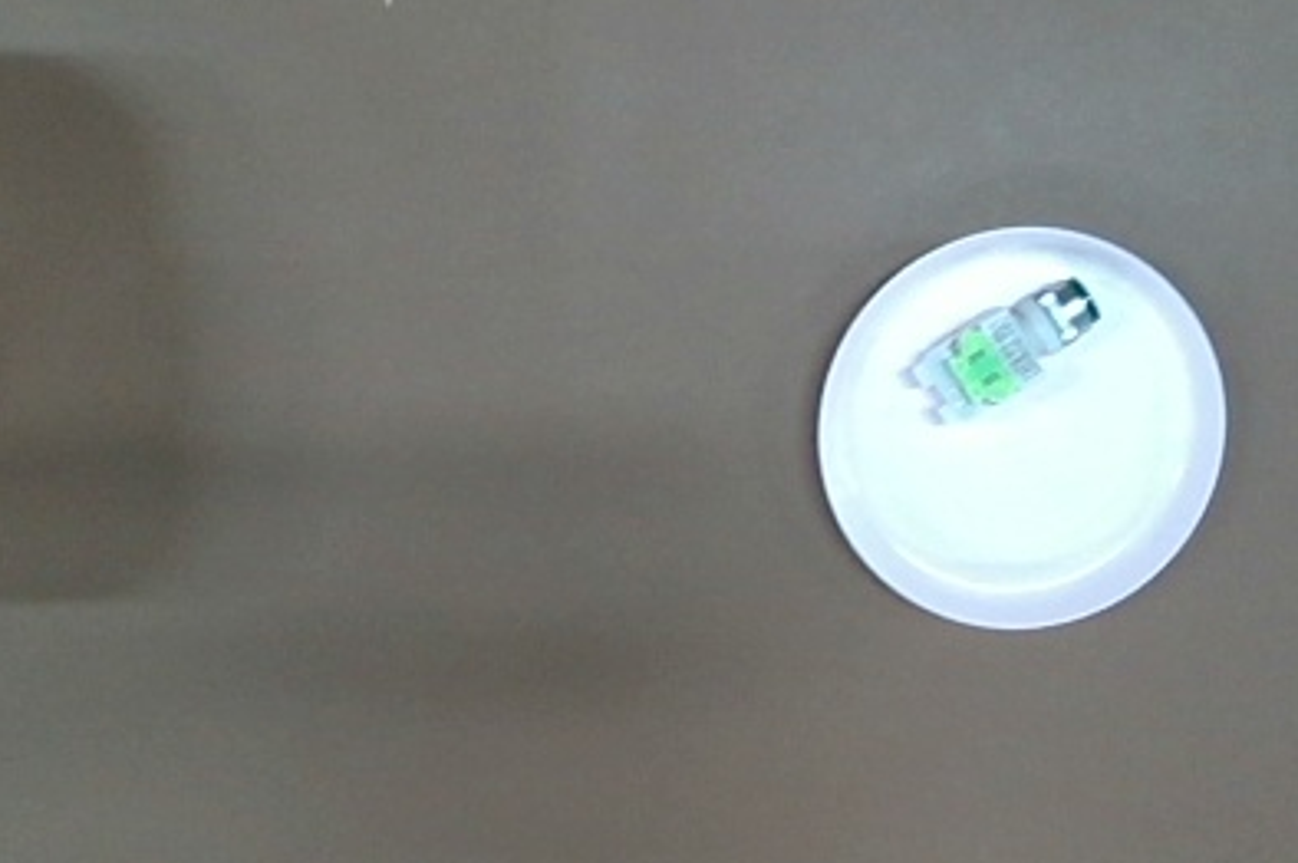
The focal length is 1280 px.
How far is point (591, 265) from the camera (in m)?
0.588
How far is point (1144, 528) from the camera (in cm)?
59.5
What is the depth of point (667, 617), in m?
0.619
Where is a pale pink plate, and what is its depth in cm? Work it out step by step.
Location: (1026, 535)
Edge pixels: (875, 575), (1169, 282)
Span in the image = √((1169 - 875)² + (575 - 282)²) = 415 px
True span ≈ 18.6 cm
Distance from the camera = focal length · true span / span in the image = 1280 · 18.6 / 415 = 57.4 cm
